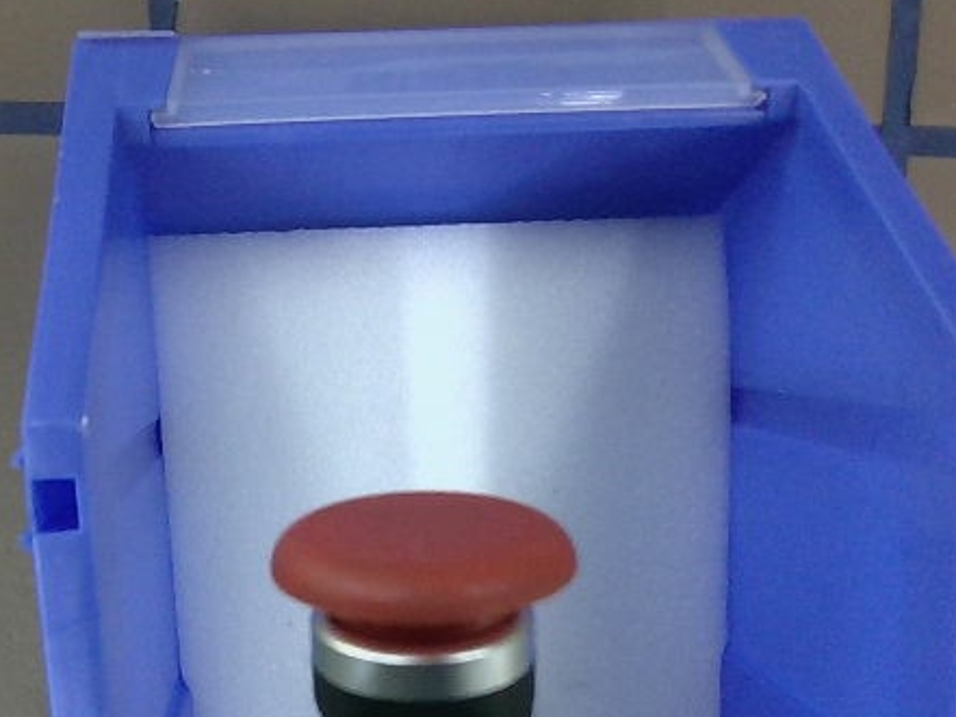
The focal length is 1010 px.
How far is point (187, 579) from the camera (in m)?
0.306
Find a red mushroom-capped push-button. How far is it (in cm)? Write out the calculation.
Pixel: (410, 570)
Opposite edges: (274, 571), (573, 571)
Apparent size = 573 − 274 = 299 px
True size ≈ 4.1 cm
Depth = focal length × true size / apparent size = 1010 × 4.1 / 299 = 13.8 cm
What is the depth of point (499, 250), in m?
0.299
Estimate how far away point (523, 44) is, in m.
0.273
